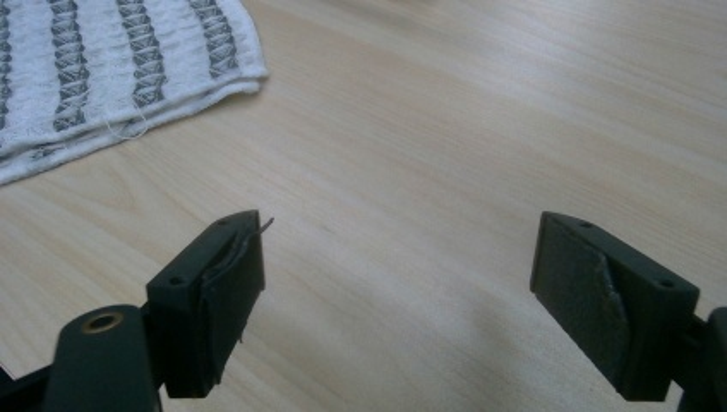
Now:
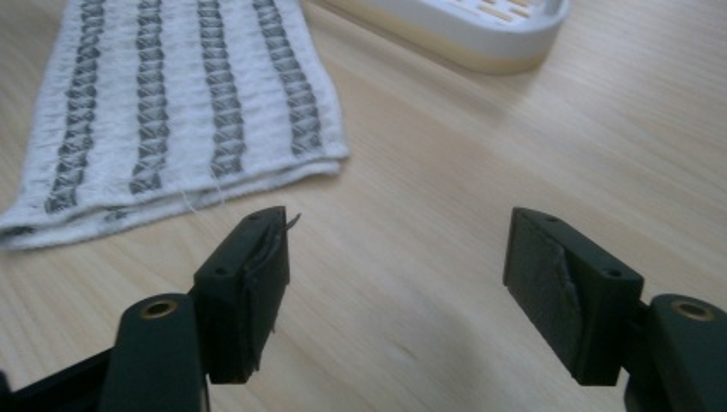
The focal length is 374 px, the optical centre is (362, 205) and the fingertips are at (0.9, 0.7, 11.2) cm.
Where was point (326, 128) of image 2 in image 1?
[243, 53]
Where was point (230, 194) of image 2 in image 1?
[155, 122]
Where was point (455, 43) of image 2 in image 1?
out of view
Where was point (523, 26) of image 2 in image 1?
out of view
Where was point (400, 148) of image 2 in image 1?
[316, 64]
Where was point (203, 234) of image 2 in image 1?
[133, 160]
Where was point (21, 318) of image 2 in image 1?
out of view
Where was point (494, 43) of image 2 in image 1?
out of view
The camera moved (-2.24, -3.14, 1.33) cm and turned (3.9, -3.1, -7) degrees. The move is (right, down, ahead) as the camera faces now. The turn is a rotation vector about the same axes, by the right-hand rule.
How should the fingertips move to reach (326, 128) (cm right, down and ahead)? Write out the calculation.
Same point in image 1: (243, 53)
Lens distortion: small
Without the rotation = (243, 53) rotated by (-3.9, 3.1, 7) degrees = (285, 72)
Disparity in y = 72 - 128 = -56 px
Pixels from centre = 72 - 205 = -133 px
Depth = (focal length × move down - pixels from centre × move ahead) / disparity = (374 × (-3.14) - (-133) × 1.33) / (-56) = (-1174.36 - (-176.89)) / (-56) = -997.47 / (-56) = 17.8 cm
Right of the camera = (x - centre x) × depth / focal length = (326 - 362) × 17.8 / 374 = -1.7 cm
Down from the camera = (y - centre y) × depth / focal length = (128 - 205) × 17.8 / 374 = -3.7 cm
Offset = (right, down, depth) - fingertips = (-1.7, -3.7, 17.8) - (0.9, 0.7, 11.2) = (-2.6, -4.4, 6.6) cm
Is that point where the fingertips would close? no
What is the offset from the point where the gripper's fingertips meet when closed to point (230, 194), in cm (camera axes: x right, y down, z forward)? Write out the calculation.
Same point in image 1: (155, 122)
Lens distortion: small
Without the rotation = (155, 122) rotated by (-3.9, 3.1, 7) degrees = (193, 128)
Disparity in y = 128 - 194 = -66 px
Pixels from centre = 128 - 205 = -77 px
Depth = (focal length × move down - pixels from centre × move ahead) / disparity = (374 × (-3.14) - (-77) × 1.33) / (-66) = (-1174.36 - (-102.41)) / (-66) = -1071.95 / (-66) = 16.2 cm
Right of the camera = (x - centre x) × depth / focal length = (230 - 362) × 16.2 / 374 = -5.7 cm
Down from the camera = (y - centre y) × depth / focal length = (194 - 205) × 16.2 / 374 = -0.5 cm
Offset = (right, down, depth) - fingertips = (-5.7, -0.5, 16.2) - (0.9, 0.7, 11.2) = (-6.6, -1.2, 5.0) cm
Is that point where the fingertips would close? no
